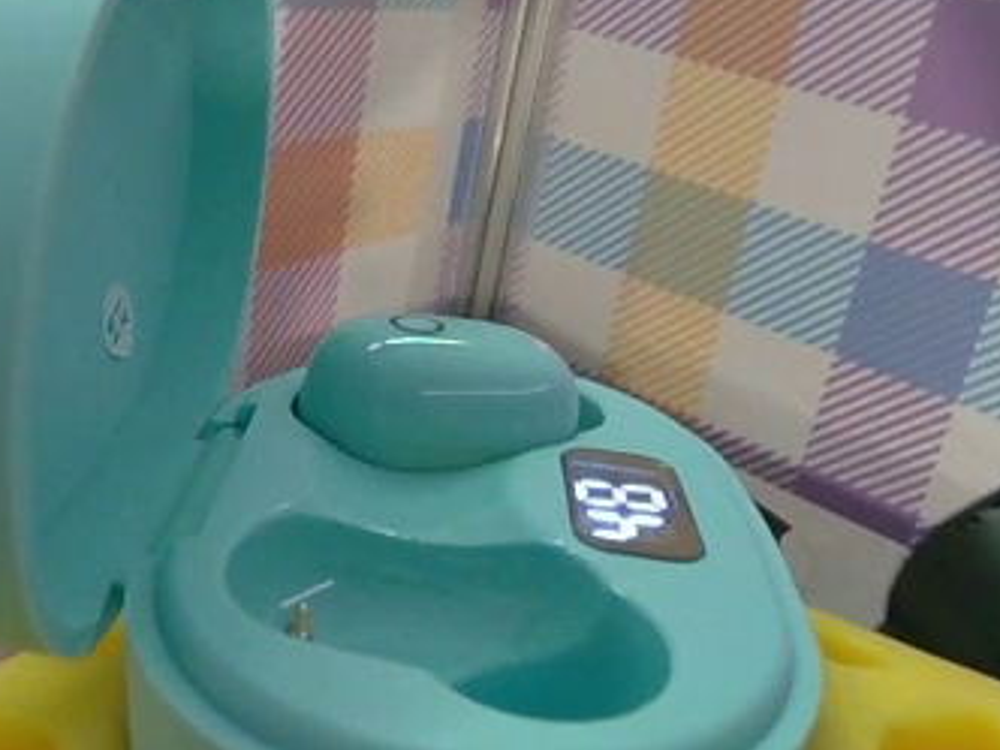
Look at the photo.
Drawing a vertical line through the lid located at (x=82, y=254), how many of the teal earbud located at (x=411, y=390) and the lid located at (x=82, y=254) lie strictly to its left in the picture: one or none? none
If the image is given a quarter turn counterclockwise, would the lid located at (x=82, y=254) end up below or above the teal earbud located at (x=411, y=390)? below
